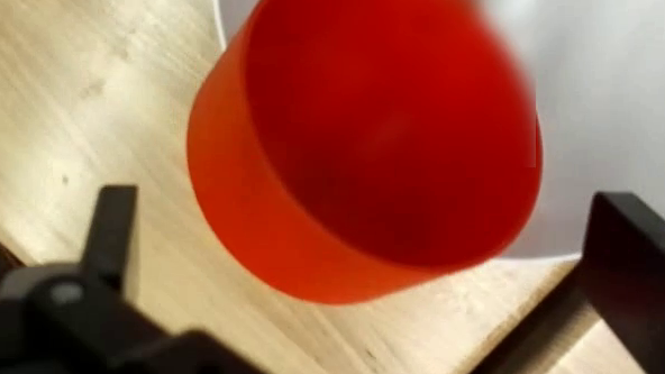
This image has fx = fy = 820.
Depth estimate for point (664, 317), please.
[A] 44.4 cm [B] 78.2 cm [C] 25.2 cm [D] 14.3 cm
D
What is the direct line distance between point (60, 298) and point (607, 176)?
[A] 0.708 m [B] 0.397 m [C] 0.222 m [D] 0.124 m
C
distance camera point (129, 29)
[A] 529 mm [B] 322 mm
B
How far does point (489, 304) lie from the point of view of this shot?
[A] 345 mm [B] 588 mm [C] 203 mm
A
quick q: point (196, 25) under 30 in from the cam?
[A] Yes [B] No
A
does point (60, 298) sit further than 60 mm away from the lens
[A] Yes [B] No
A
